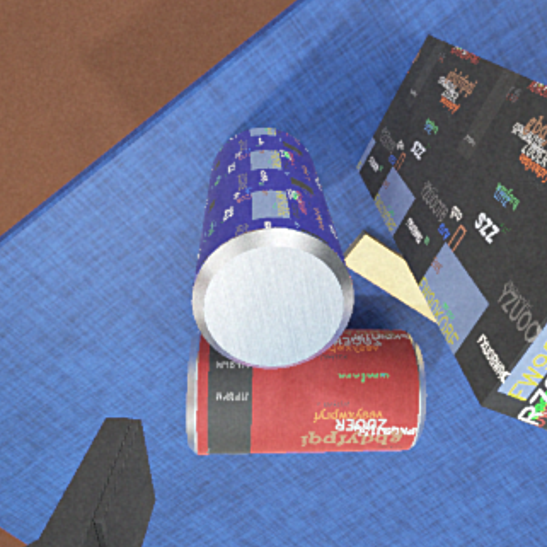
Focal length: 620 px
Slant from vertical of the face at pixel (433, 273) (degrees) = 0
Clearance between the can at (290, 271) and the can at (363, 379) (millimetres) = 52
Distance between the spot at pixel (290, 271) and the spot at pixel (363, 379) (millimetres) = 136
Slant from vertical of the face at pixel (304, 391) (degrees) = 53
